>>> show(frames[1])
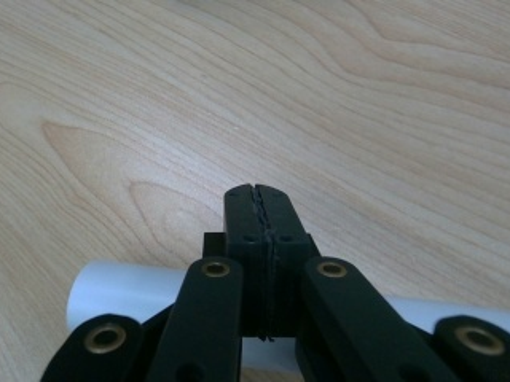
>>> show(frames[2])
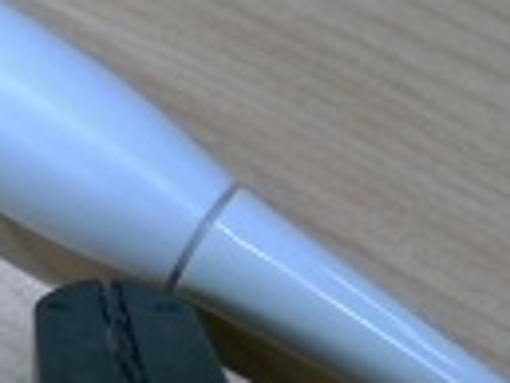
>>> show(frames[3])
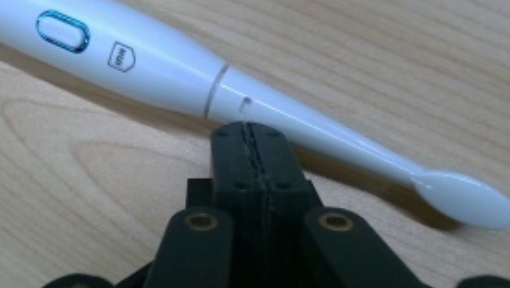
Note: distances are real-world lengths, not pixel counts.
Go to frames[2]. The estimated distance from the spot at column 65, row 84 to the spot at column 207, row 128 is 1 inch.
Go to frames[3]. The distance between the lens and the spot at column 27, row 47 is 4 inches.
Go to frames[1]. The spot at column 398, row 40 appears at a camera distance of 6 inches.
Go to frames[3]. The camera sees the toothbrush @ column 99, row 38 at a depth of 4 inches.
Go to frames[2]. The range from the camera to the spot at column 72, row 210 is 4 inches.
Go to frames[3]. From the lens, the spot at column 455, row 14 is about 5 inches away.
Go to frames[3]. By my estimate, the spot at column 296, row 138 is 4 inches from the camera.
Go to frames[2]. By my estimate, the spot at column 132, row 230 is 4 inches from the camera.
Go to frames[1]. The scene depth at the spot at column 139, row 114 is 6 inches.
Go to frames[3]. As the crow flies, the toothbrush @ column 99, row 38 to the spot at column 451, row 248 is 4 inches.
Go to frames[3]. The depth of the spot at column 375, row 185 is 5 inches.
